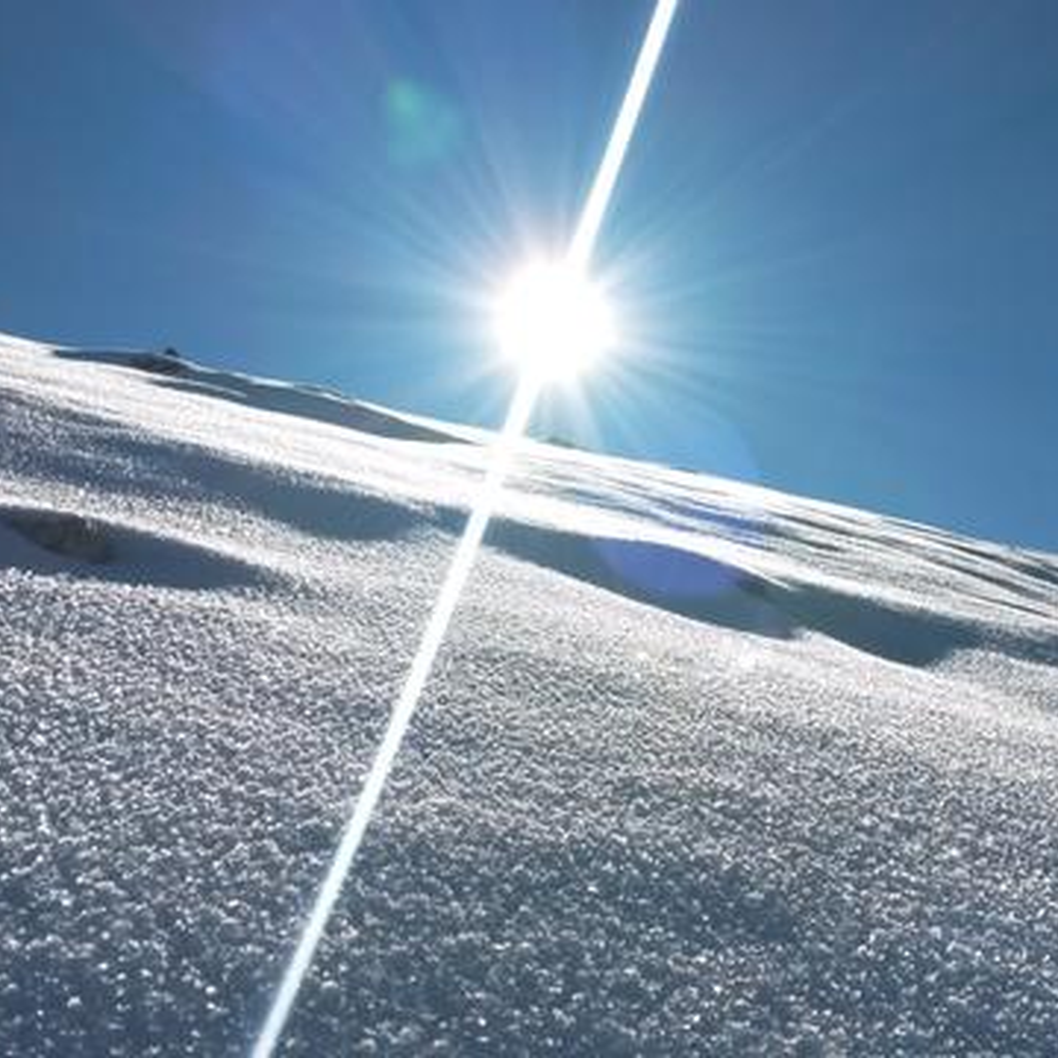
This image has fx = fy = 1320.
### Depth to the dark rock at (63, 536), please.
about 2.53 m

